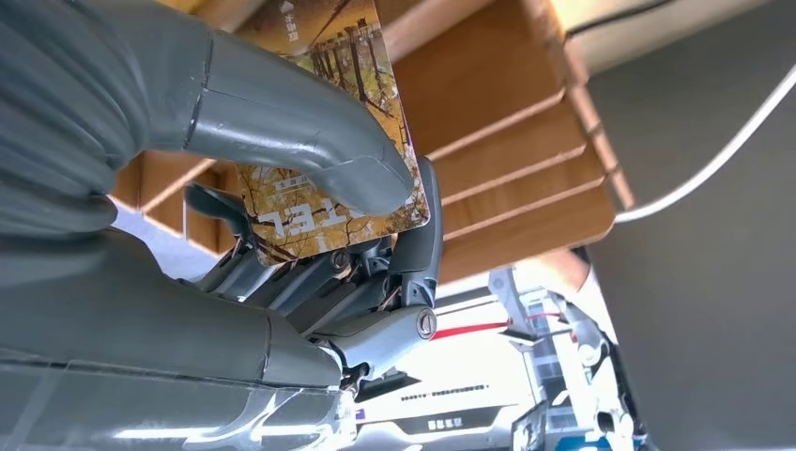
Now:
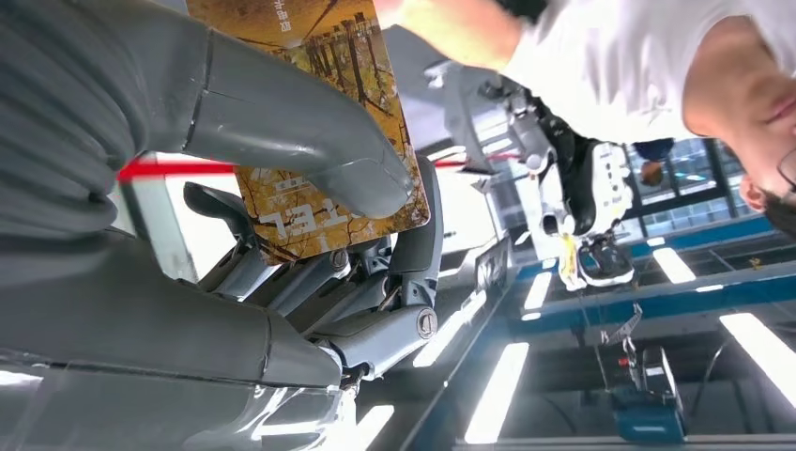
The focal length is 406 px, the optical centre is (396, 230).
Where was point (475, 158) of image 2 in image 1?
[518, 320]
